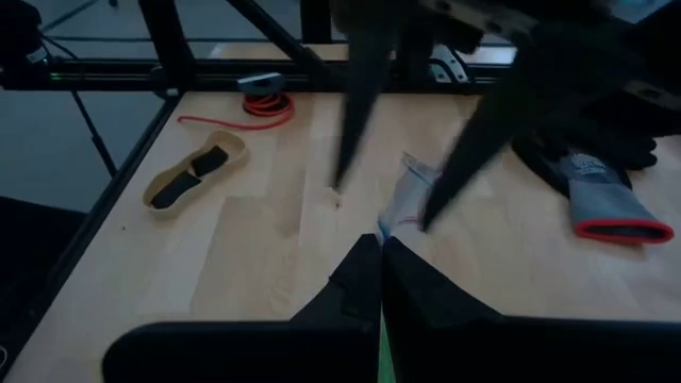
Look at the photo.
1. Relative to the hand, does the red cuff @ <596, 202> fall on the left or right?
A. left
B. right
B
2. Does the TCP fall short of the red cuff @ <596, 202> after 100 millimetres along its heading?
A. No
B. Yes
B
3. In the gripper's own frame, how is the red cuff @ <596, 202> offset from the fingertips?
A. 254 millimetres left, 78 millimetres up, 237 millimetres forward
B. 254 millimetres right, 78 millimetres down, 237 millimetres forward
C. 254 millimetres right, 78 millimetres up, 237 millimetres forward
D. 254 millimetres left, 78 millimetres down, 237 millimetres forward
B
